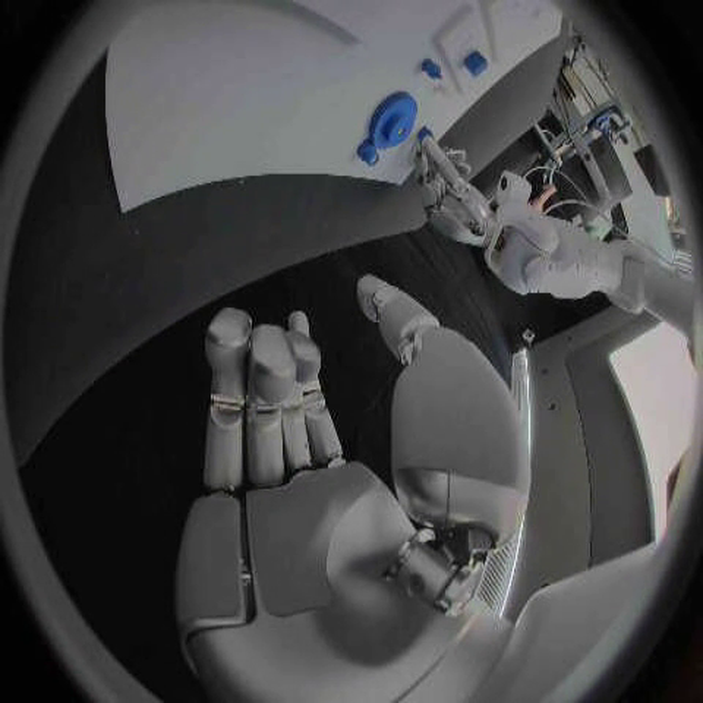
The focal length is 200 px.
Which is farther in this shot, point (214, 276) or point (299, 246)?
point (299, 246)

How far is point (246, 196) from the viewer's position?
0.501 ft

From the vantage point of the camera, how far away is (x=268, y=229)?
0.710ft

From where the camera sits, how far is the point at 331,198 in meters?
0.244

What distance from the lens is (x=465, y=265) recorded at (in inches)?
75.72

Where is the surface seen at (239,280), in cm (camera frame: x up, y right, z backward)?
(8.5, -16.1, -26.5)

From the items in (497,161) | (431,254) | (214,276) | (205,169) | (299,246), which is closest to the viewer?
(205,169)

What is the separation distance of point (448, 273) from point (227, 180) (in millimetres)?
1956

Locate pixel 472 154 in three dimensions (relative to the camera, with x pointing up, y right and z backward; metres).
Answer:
(0.385, 0.310, -0.333)

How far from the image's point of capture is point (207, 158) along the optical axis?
0.304ft

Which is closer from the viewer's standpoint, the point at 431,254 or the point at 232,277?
the point at 232,277

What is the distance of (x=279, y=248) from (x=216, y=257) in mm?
101

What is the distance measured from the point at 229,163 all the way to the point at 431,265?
1678 mm

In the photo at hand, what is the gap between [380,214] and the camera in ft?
1.286

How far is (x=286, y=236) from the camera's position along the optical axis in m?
0.257

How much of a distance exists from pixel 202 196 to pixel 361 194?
236mm

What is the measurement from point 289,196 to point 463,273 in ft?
7.309

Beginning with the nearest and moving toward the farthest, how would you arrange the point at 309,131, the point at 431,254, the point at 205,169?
the point at 205,169 < the point at 309,131 < the point at 431,254

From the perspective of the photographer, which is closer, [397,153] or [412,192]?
[397,153]

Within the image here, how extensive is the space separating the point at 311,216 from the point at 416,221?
0.517 meters

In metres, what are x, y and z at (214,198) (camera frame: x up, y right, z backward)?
(0.105, -0.113, -0.128)

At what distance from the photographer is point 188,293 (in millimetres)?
197

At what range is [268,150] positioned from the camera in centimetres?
12.2
